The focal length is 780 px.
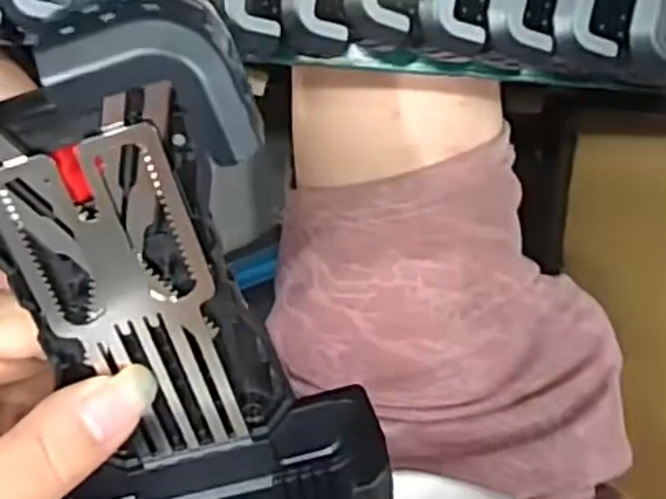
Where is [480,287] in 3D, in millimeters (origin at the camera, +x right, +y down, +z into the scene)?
(74, 18, 445)

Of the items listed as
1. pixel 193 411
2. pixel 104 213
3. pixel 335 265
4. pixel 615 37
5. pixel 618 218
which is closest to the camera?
pixel 104 213

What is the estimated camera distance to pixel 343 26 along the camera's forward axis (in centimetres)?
26.7

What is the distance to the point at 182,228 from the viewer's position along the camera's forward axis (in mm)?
180

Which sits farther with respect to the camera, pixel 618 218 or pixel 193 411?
pixel 618 218

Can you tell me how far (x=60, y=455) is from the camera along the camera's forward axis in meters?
0.191

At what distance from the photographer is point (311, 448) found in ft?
0.728

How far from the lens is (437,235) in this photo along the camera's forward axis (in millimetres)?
423

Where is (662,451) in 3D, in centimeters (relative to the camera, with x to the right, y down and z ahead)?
(23.9, 14.8, 67.6)

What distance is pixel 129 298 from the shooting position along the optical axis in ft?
0.622

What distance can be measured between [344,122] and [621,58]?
147mm

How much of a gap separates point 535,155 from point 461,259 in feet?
1.758

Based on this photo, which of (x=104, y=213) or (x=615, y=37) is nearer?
(x=104, y=213)

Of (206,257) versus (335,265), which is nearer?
(206,257)

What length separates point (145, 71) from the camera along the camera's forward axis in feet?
0.430

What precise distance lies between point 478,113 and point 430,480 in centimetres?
18.2

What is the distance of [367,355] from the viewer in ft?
1.503

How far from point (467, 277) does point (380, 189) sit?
2.67 inches

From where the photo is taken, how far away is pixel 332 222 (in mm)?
435

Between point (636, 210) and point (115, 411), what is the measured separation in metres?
0.567

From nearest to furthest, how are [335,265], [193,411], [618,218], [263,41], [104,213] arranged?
[104,213]
[193,411]
[263,41]
[335,265]
[618,218]

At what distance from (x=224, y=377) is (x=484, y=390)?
0.943 ft

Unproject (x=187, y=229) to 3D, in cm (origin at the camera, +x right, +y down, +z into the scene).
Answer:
(-3.4, -0.5, 18.1)
